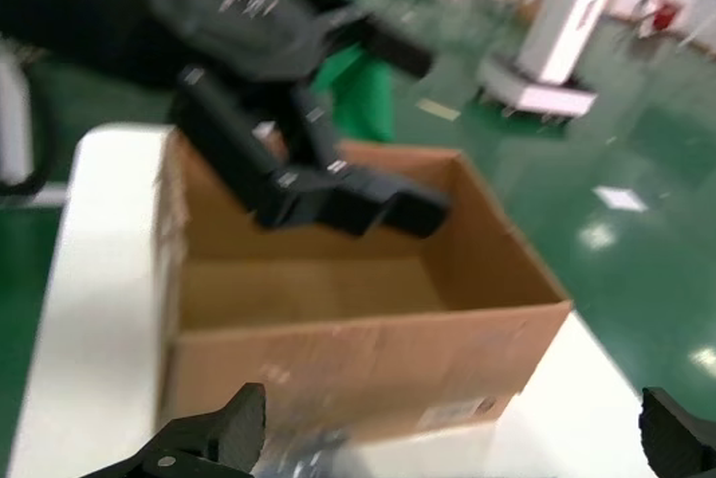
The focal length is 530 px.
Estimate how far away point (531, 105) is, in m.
3.012
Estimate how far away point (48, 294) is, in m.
0.470
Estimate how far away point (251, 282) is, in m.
0.558
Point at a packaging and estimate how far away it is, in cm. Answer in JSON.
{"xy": [386, 332], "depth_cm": 36.2}
